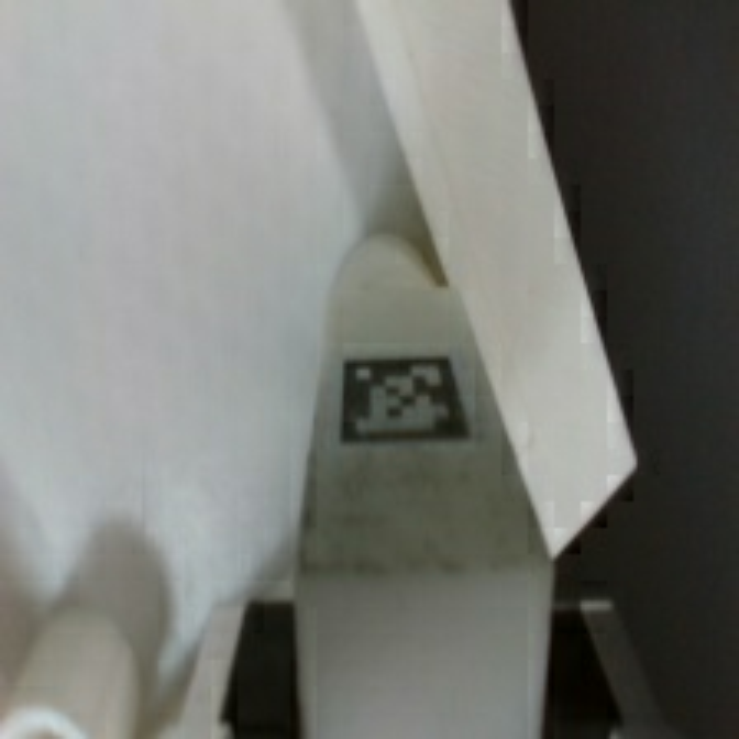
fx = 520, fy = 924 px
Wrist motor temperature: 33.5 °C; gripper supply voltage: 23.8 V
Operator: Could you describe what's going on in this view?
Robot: A pale, tapering part with a printed square marker on it sits beside a long, slanted white board. A plain white surface with soft shadows fills the left side, where a rounded pale object pokes in at the bottom corner, and the right side is dark.
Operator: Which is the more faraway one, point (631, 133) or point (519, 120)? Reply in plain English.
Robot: It would be point (631, 133).
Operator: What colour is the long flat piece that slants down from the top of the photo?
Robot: White, or off-white
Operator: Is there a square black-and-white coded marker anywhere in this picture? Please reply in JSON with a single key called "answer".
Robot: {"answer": "yes"}
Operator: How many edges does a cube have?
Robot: A cube has twelve edges.
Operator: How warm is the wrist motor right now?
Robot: 33.5 °C
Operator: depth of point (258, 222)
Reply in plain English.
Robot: Point (258, 222) sits about 0.145 meters away.
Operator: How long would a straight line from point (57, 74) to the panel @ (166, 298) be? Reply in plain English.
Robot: 0.041 meters or so.
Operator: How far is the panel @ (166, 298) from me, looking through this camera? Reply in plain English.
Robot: 0.148 meters.
